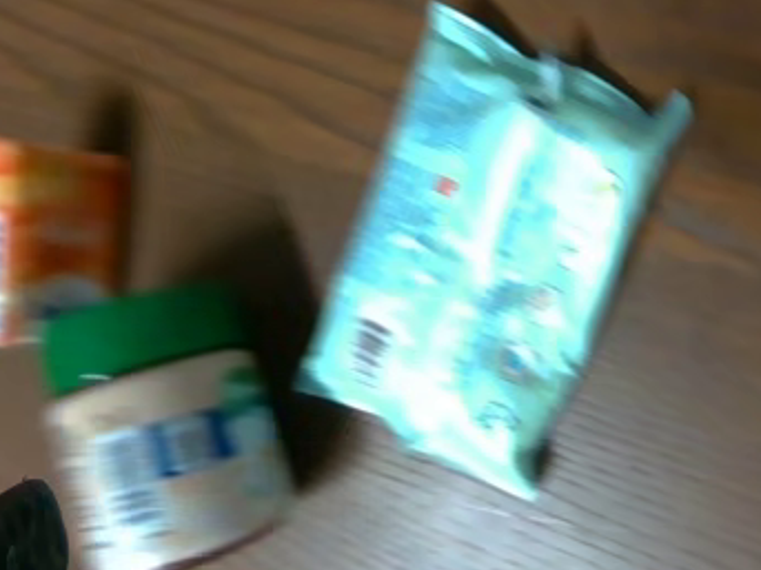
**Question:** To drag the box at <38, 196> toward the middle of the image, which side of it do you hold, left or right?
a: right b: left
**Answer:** a

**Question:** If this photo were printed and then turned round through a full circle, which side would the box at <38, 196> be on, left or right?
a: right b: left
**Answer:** b

